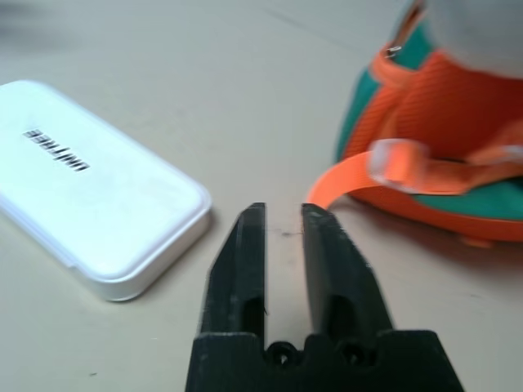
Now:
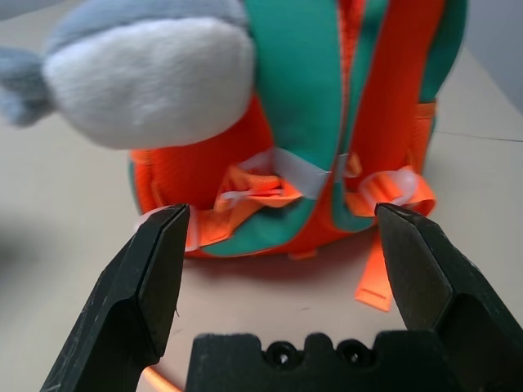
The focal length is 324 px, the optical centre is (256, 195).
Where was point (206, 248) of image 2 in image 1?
[419, 197]
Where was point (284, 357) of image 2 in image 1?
on the gripper
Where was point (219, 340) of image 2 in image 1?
on the gripper
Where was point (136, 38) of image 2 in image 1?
out of view
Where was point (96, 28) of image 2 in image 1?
out of view
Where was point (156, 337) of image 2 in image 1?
on the gripper
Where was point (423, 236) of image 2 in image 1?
on the gripper
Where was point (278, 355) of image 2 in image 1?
on the gripper
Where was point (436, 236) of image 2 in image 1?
on the gripper
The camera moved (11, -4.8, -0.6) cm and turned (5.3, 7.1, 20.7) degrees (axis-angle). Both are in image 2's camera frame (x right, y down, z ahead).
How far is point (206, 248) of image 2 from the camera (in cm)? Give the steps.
Same point in image 1: (419, 197)
Lens distortion: small
With the camera's turn undone = (419, 197) rotated by (-5.3, -7.1, -20.7) degrees = (368, 178)
Shift in x = 368 - 206 = 162 px
Pixels from centre = 368 - 256 = 112 px
Depth = (focal length × move right - pixels from centre × move ahead) / shift = (324 × 11 - 112 × (-0.6)) / 162 = (3564 - (-67.2)) / 162 = 3631.2 / 162 = 22.4 cm
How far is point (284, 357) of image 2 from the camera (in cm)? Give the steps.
Same point in image 1: it moves with the camera, so can't triangulate
Estimated depth ≈ 6.2 cm
